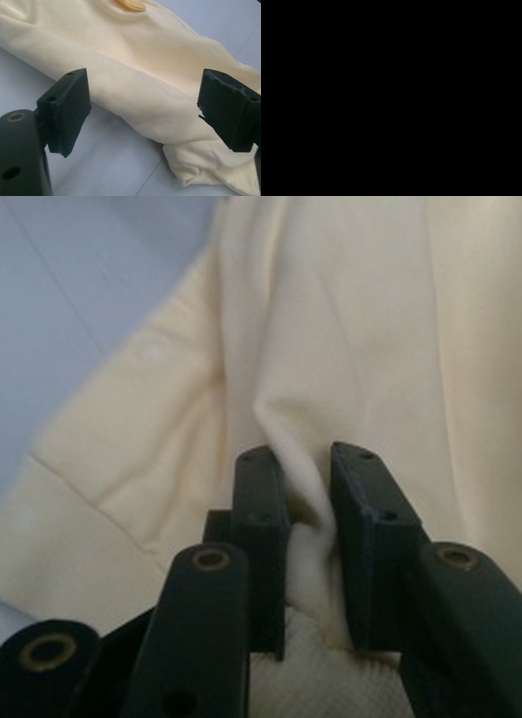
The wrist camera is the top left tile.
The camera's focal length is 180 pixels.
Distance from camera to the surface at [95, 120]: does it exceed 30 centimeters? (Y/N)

N

